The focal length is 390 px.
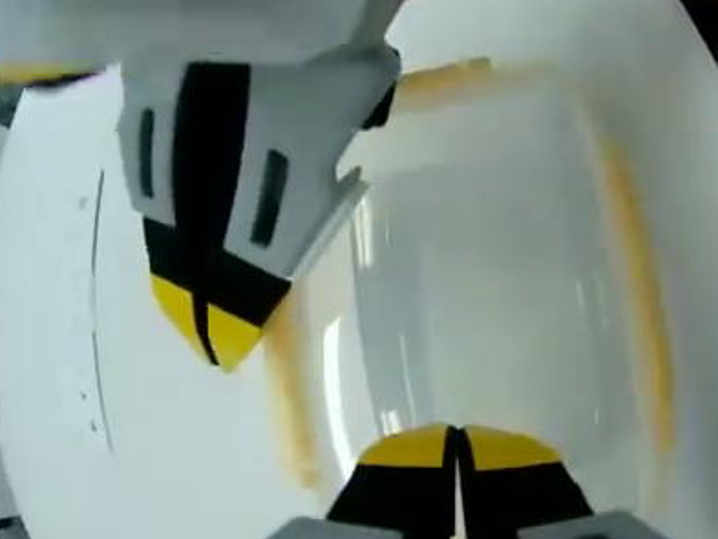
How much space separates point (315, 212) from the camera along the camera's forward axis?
8.9 centimetres

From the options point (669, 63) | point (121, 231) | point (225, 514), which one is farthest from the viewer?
point (121, 231)

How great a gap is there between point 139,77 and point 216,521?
0.306 metres

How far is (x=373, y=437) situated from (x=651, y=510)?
17.7 cm

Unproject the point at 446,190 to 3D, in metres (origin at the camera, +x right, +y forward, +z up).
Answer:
(0.050, 0.214, 0.045)

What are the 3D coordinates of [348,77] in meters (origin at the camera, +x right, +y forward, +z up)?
(-0.004, 0.070, 0.037)

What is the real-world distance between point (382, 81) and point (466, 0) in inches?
9.22

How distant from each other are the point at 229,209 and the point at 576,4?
0.271m

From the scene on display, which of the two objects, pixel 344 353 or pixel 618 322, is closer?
pixel 618 322

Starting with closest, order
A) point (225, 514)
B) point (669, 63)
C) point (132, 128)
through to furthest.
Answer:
1. point (132, 128)
2. point (669, 63)
3. point (225, 514)

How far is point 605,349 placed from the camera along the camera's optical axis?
0.172 m

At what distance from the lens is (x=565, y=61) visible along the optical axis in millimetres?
196

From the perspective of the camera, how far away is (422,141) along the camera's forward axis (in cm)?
22.3

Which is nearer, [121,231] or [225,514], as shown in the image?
[225,514]

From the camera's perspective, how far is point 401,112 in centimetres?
23.0

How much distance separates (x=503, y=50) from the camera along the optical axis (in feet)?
0.695

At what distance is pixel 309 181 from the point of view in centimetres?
8.5

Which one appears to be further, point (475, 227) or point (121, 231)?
point (121, 231)

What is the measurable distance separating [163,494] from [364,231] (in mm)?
296

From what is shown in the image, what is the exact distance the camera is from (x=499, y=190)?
203 millimetres

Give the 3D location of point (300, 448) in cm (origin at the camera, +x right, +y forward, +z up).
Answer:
(-4.2, 22.7, -11.3)

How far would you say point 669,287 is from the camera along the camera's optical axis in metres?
0.161

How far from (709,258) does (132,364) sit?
436 mm
